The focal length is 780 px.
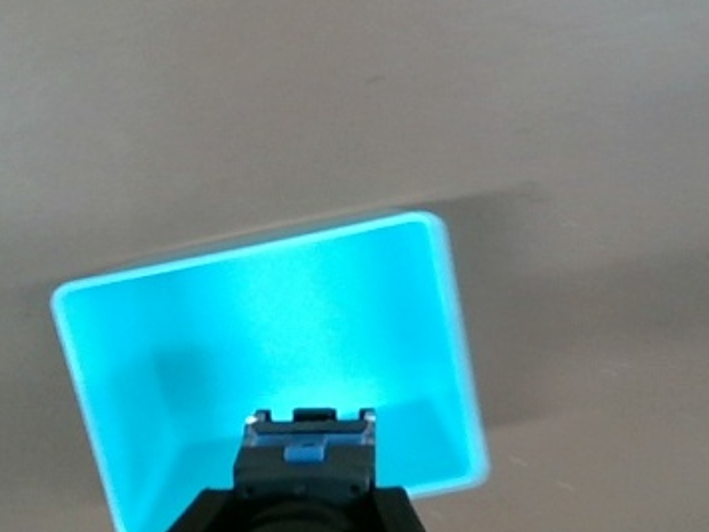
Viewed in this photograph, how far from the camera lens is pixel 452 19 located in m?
0.327

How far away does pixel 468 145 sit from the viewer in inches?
13.34

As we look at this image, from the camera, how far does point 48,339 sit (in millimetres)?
352

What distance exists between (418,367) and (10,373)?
0.613 ft

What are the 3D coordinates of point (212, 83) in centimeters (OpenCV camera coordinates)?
(-6.1, -7.9, 33.0)

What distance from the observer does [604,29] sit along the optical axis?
1.082 feet

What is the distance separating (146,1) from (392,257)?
0.152 metres

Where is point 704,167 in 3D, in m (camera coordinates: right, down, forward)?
(0.156, -0.044, 0.343)

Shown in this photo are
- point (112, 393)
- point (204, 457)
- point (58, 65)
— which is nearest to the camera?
point (112, 393)

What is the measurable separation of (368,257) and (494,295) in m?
0.060

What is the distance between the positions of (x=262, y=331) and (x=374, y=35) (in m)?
0.140

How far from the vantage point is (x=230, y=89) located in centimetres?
33.1

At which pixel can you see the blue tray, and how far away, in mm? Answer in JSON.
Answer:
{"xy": [270, 357], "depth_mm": 355}

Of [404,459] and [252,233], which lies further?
[252,233]

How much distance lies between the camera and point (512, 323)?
35.6 cm

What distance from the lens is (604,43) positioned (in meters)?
0.331

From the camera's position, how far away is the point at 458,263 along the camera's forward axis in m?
0.350

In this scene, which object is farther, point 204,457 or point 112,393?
point 204,457
